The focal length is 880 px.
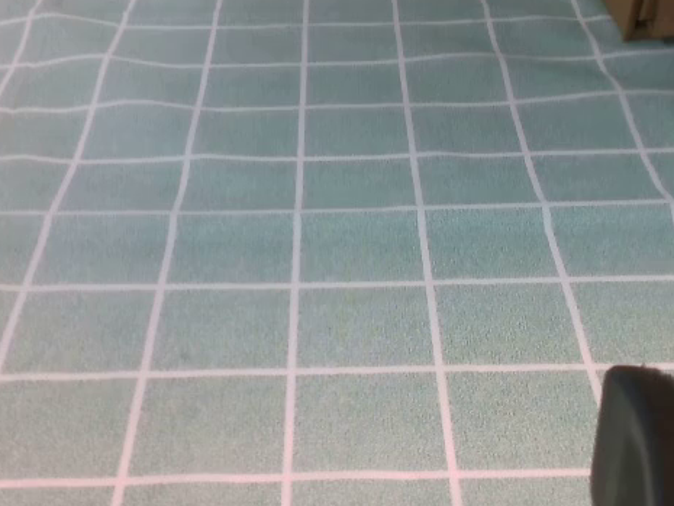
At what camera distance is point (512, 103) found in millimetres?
390

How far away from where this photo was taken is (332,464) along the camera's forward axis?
25.3 cm

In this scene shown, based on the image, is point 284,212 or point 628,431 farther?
point 284,212

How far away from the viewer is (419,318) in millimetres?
295

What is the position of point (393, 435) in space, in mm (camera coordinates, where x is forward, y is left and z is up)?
(260, -17, -54)

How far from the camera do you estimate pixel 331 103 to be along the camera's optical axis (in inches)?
15.47

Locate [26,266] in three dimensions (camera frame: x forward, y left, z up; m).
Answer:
(0.318, 0.112, -0.005)

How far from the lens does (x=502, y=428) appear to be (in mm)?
262

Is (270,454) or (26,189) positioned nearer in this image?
(270,454)

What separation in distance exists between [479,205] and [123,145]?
151 millimetres

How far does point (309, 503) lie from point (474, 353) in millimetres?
75

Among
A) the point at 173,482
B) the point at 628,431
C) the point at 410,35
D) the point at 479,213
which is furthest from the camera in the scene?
the point at 410,35

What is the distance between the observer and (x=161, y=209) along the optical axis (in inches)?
13.39

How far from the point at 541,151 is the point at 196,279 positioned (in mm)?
153

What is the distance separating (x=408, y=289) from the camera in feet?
1.00

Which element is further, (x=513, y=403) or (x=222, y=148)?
(x=222, y=148)

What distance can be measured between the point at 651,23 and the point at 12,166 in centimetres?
29.4

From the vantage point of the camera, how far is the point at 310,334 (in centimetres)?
29.0

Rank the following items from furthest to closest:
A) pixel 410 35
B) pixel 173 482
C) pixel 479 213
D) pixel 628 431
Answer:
1. pixel 410 35
2. pixel 479 213
3. pixel 173 482
4. pixel 628 431

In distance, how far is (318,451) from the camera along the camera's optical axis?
25.7cm

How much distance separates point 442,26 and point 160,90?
146 mm

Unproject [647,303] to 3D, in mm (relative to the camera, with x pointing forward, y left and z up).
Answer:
(298, -104, -17)

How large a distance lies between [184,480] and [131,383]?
41 mm
